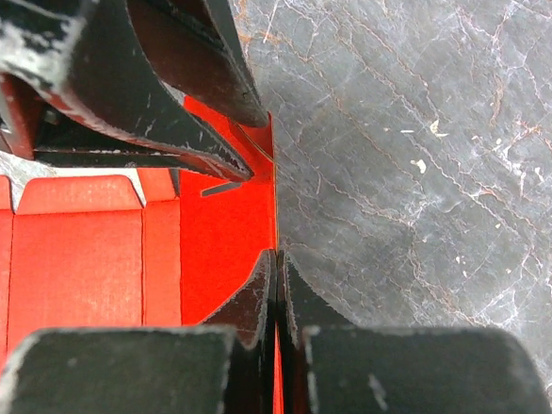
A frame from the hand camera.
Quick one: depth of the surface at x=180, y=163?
5.8 inches
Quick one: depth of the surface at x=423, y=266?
9.1 inches
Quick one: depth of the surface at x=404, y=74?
8.9 inches
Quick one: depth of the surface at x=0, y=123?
3.4 inches
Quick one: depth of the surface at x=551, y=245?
9.1 inches
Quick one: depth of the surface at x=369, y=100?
8.9 inches
